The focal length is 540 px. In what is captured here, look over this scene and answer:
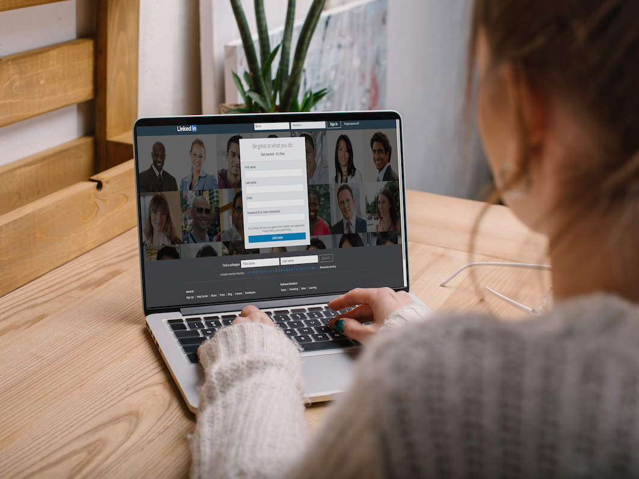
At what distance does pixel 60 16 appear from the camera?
0.94 metres

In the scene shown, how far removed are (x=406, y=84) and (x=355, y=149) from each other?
1802mm

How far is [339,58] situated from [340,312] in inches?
53.3

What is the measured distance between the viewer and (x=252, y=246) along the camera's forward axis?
76 centimetres

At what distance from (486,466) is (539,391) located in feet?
0.16

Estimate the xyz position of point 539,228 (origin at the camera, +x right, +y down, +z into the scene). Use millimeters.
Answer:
(161, -8, 397)

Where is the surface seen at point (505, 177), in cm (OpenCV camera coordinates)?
(14, -5, 40)

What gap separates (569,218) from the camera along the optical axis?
361 millimetres

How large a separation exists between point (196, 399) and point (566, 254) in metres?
0.39

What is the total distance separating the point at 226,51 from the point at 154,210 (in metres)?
0.77

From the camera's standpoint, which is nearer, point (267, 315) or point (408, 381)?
point (408, 381)

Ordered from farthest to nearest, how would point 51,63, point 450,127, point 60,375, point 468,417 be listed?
point 450,127, point 51,63, point 60,375, point 468,417

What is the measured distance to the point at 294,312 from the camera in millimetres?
747

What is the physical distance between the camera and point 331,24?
1787 mm

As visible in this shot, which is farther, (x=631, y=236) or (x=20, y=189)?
(x=20, y=189)

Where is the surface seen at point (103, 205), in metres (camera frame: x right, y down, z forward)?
(-0.37, -0.06, 0.92)

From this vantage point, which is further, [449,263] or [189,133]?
[449,263]

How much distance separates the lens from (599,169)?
33 cm

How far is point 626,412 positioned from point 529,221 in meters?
0.17

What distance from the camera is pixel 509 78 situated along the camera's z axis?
0.34 meters

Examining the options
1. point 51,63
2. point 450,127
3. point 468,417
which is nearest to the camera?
point 468,417

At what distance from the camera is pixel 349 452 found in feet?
1.00

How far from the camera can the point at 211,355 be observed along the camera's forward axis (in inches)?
23.5
